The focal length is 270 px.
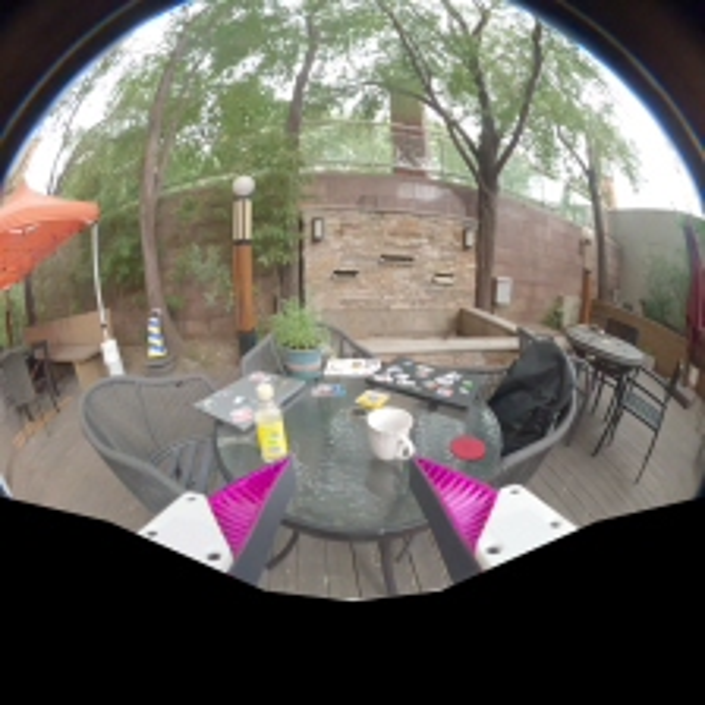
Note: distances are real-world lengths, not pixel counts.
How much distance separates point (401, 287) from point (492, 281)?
161.5 centimetres

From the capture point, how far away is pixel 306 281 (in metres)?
3.53

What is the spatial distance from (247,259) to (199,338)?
133.9cm

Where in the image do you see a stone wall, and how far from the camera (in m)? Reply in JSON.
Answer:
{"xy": [394, 269], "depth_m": 3.667}

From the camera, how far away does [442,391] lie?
0.88 meters

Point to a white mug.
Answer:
[391,432]

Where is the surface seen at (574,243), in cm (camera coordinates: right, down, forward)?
(453.8, -220.6, 389.7)

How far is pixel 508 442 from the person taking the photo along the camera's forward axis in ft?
2.65

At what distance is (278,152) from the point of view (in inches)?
92.59

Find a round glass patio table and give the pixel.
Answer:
(332, 479)

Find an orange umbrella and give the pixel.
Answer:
[39,228]

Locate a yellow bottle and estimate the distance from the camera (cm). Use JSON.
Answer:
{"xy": [272, 432], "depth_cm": 59.4}

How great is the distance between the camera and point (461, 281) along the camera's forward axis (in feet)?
12.73

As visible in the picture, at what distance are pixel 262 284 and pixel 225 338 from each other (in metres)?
0.82

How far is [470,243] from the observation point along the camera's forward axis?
12.114ft

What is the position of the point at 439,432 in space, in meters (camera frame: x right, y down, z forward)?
(0.238, 0.229, 0.722)

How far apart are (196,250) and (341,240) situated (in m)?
1.84

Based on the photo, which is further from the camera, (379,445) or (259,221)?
(259,221)

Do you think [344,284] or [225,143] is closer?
[225,143]

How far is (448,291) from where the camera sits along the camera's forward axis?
3.90 m

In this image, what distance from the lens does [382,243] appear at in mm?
3524

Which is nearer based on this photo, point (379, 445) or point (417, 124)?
point (379, 445)

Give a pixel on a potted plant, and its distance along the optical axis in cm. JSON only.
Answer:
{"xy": [300, 332], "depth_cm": 90.4}
